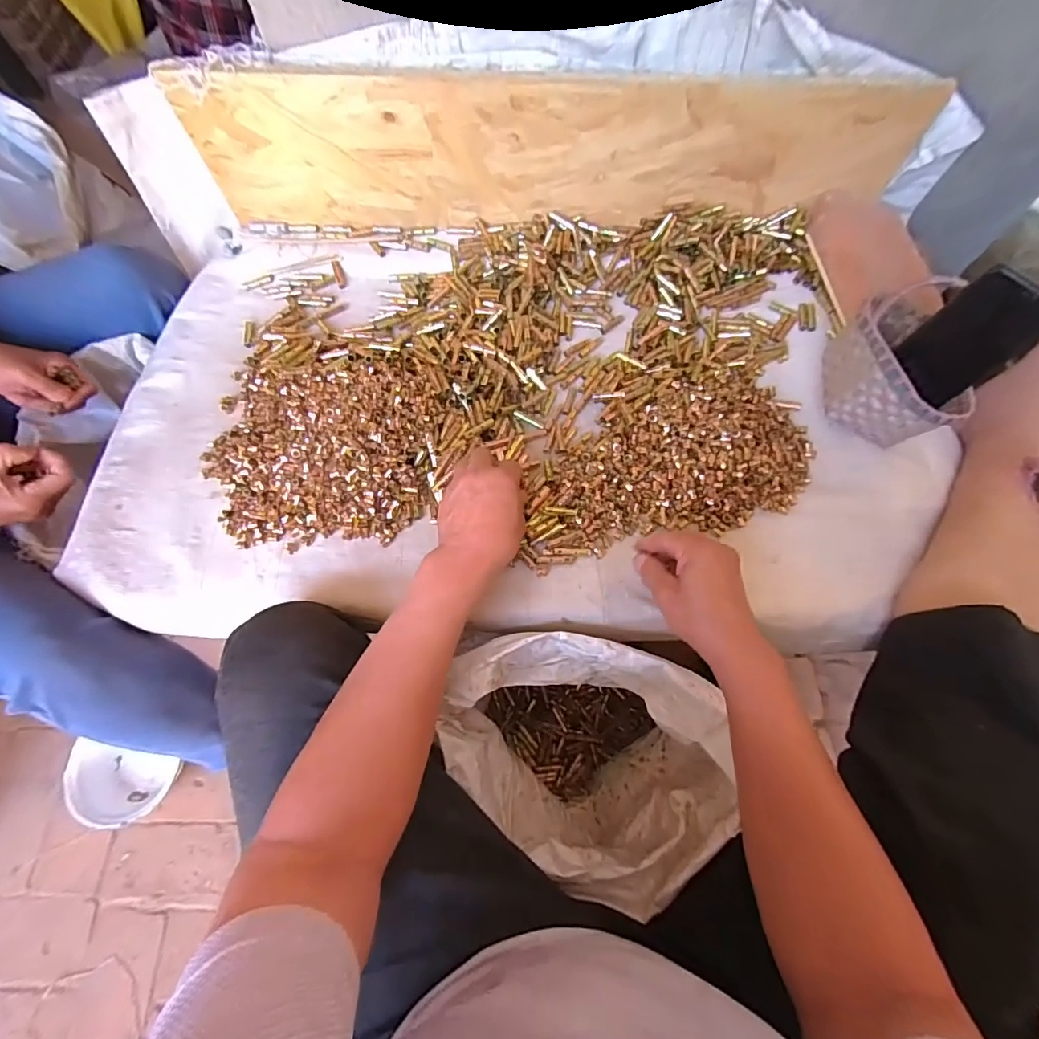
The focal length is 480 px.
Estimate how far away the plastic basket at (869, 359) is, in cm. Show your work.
Edge pixels: (891, 293), (891, 447)
Physical size: about 16.2 cm
Size in pixels = 447 - 293 = 154 px
Depth = focal length * physical size / size in pixels = 480 * 16.2 / 154 = 50.5 cm
